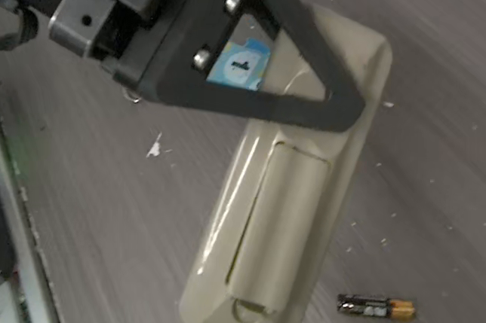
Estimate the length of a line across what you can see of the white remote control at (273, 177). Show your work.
Physical size: about 4.8 cm
Edges: (231, 162), (343, 203)
Size in the image = sqrt((343 - 231)^2 + (203 - 162)^2) = 119 px
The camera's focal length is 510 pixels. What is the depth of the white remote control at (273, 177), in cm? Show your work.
Depth = focal length * physical size / size in the image = 510 * 4.8 / 119 = 20.6 cm
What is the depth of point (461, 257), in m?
0.305
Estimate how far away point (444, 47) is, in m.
0.391
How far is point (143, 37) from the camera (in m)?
0.168
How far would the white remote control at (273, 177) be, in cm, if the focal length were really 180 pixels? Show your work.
Depth = focal length * physical size / size in the image = 180 * 4.8 / 119 = 7.3 cm
